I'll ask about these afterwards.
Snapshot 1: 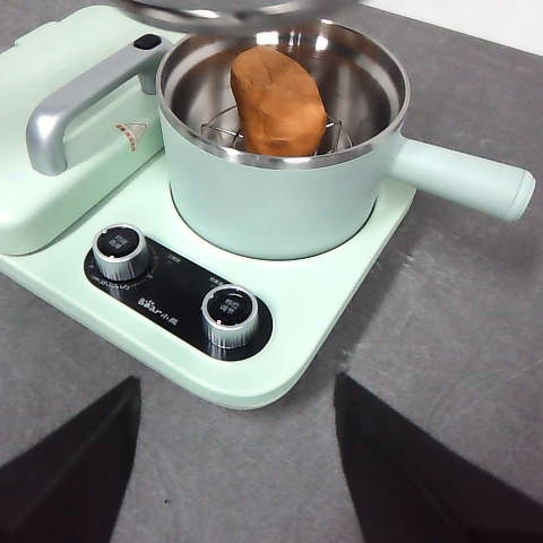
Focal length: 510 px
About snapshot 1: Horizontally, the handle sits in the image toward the left.
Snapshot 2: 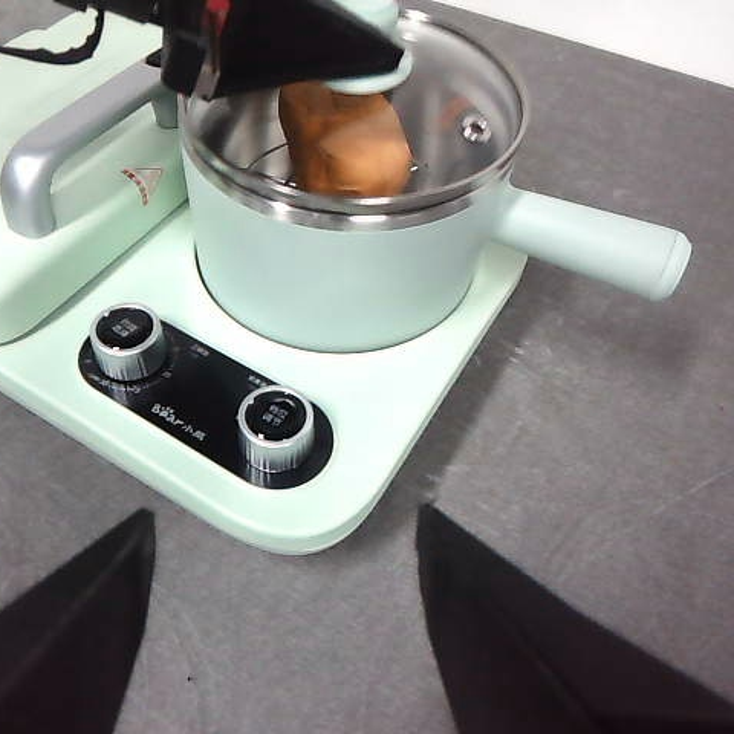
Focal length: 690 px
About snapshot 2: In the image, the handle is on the right.
